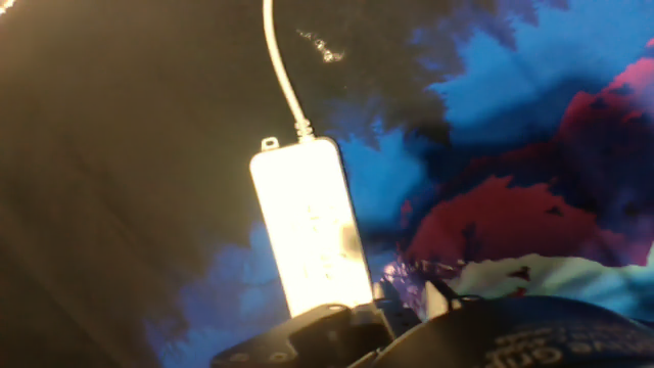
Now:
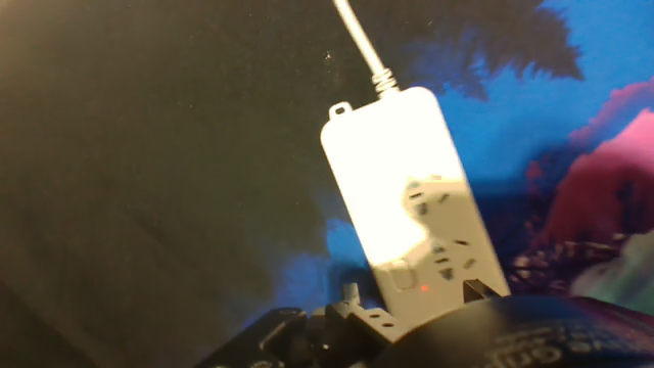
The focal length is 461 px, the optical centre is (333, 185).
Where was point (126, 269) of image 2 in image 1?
[92, 238]
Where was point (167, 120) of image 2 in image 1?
[134, 129]
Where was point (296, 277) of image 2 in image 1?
[224, 261]
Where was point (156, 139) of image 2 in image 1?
[124, 143]
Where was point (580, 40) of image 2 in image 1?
[454, 117]
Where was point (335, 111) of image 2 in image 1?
[266, 143]
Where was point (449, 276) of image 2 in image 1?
[331, 277]
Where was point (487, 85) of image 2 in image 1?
[381, 140]
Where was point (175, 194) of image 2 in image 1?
[135, 187]
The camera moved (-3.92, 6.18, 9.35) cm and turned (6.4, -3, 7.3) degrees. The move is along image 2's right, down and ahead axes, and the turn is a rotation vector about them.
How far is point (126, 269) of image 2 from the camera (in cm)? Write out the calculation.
Same point in image 1: (92, 238)
Lens distortion: small
Corrected for the turn = (92, 238) rotated by (-6.4, 3, -7.3) degrees = (129, 318)
Parallax in y = 318 − 269 = 49 px
Pixels from centre = 318 − 185 = 133 px
Depth = (focal length × move down − pixels from centre × move ahead) ÷ parallax = (461 × 6.18 − 133 × 9.35) ÷ 49 = (2848.98 − 1243.55) ÷ 49 = 1605.43 ÷ 49 = 32.8 cm
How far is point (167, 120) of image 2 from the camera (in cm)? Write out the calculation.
Same point in image 1: (134, 129)
Lens distortion: small
Corrected for the turn = (134, 129) rotated by (-6.4, 3, -7.3) degrees = (161, 205)
Parallax in y = 205 − 120 = 85 px
Pixels from centre = 205 − 185 = 20 px
Depth = (focal length × move down − pixels from centre × move ahead) ÷ parallax = (461 × 6.18 − 20 × 9.35) ÷ 85 = (2848.98 − 187) ÷ 85 = 2661.98 ÷ 85 = 31.3 cm
